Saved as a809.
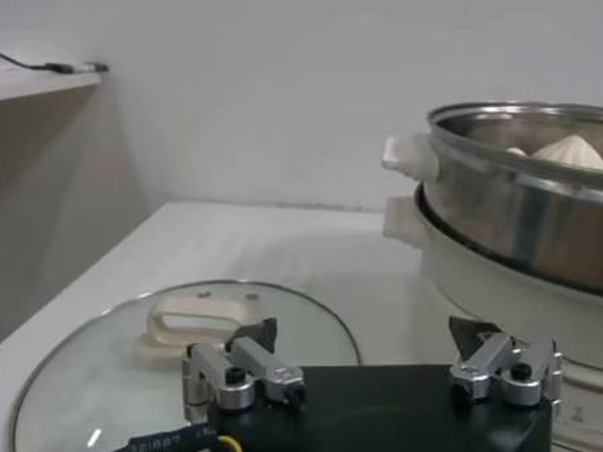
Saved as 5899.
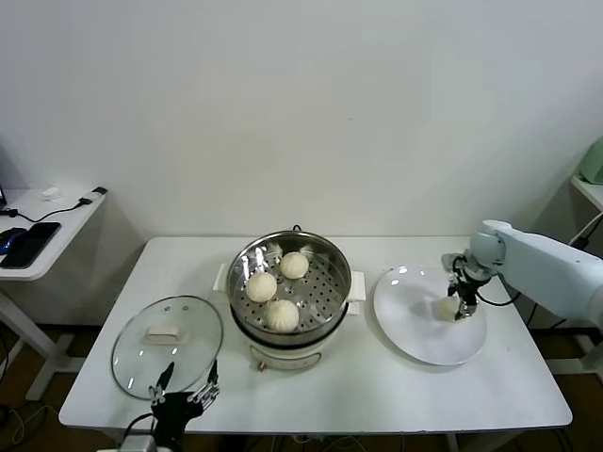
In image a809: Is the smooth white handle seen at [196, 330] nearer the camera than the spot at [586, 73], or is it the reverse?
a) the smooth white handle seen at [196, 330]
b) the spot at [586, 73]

a) the smooth white handle seen at [196, 330]

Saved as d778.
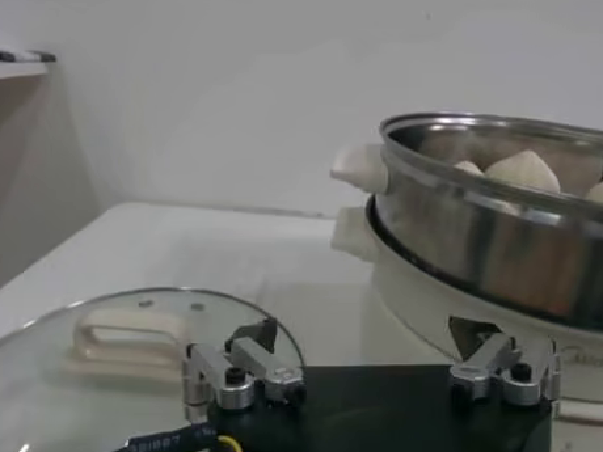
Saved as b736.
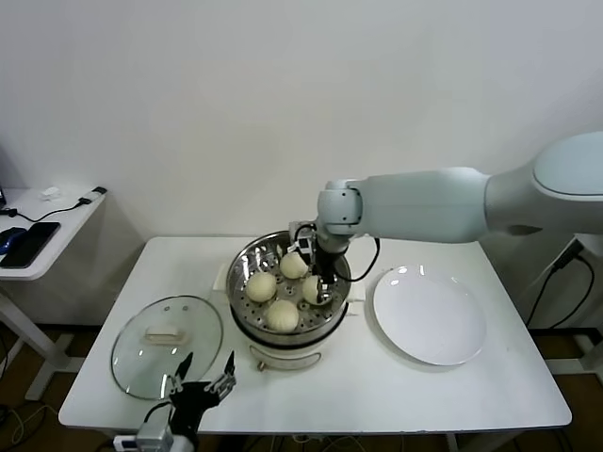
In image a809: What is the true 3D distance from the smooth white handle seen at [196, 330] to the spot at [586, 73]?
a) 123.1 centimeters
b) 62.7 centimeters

b) 62.7 centimeters

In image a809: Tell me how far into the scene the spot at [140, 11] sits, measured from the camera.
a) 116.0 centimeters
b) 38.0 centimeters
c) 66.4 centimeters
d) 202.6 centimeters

c) 66.4 centimeters

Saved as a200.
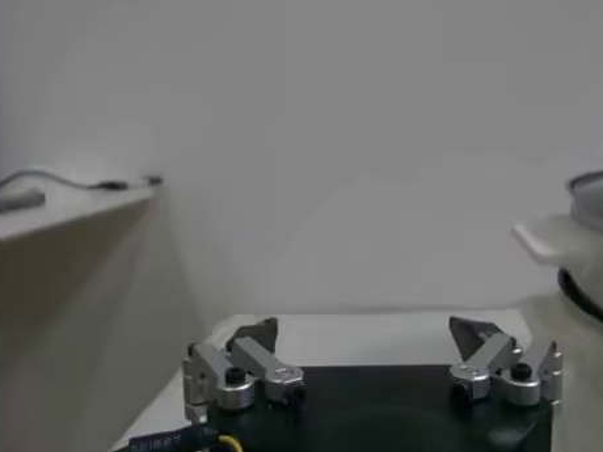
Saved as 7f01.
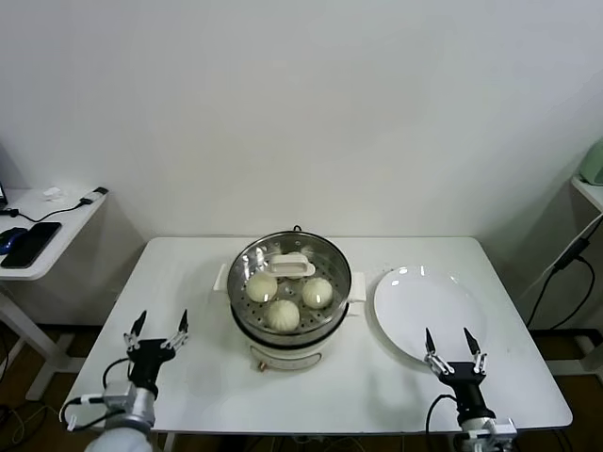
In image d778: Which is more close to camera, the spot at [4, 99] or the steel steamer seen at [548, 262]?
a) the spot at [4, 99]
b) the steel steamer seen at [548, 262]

b) the steel steamer seen at [548, 262]

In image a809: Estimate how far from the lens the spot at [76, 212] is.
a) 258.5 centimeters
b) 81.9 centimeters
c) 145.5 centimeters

b) 81.9 centimeters

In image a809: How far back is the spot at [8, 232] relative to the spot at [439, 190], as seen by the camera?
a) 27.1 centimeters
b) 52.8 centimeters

b) 52.8 centimeters

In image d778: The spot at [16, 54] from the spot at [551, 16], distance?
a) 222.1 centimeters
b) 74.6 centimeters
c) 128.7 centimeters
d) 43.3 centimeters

b) 74.6 centimeters

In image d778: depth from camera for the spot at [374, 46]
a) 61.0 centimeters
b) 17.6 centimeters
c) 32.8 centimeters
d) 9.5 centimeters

a) 61.0 centimeters

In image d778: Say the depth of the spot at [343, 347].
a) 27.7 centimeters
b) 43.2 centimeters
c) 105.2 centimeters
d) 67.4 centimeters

b) 43.2 centimeters

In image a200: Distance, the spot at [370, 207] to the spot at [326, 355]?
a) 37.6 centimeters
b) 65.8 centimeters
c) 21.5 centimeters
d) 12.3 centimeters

c) 21.5 centimeters

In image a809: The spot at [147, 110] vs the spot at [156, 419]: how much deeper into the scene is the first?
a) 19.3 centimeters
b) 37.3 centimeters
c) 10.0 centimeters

b) 37.3 centimeters

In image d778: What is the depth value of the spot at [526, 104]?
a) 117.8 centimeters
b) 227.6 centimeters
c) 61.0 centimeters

c) 61.0 centimeters

